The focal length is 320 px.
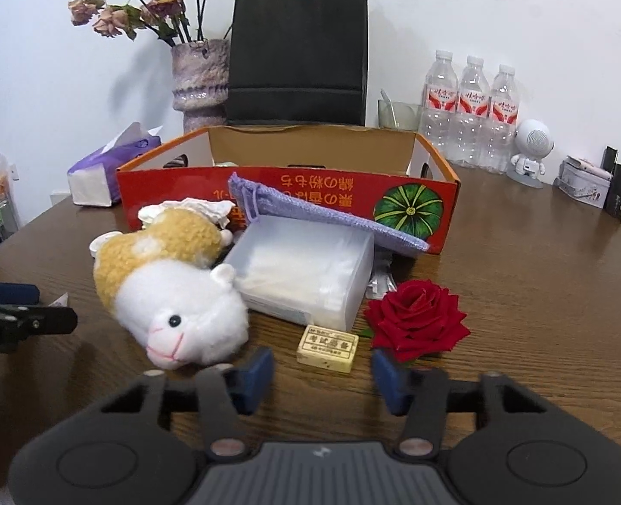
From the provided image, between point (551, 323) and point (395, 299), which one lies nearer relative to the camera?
point (395, 299)

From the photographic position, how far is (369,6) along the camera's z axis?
1.596ft

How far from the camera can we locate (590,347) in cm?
16.8

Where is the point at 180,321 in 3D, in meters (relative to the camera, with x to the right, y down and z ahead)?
(-0.063, 0.032, 0.143)

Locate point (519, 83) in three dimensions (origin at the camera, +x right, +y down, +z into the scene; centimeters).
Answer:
(40.8, -35.0, 47.3)

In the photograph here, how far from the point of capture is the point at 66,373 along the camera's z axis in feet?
0.504

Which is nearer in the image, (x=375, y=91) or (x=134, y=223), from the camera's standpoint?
(x=134, y=223)

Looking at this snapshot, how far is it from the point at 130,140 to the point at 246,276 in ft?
1.127

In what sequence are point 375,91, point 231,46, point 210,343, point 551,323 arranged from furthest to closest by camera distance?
point 375,91 > point 231,46 > point 551,323 > point 210,343

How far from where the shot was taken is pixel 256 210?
0.700 ft

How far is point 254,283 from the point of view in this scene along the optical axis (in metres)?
0.187

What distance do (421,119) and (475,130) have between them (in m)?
0.105

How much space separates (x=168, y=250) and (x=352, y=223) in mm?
114

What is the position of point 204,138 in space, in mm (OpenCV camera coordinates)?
(-163, -177, 455)

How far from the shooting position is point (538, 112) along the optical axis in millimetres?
487

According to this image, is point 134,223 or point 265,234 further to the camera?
point 134,223

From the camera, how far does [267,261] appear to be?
194 mm

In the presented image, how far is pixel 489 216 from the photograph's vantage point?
35.4cm

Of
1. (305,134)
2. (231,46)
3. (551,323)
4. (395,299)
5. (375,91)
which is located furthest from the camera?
(375,91)

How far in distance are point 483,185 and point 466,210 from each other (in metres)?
0.147

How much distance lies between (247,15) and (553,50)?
0.599 meters

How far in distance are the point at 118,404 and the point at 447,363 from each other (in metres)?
0.171

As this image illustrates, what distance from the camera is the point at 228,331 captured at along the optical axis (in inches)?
6.05
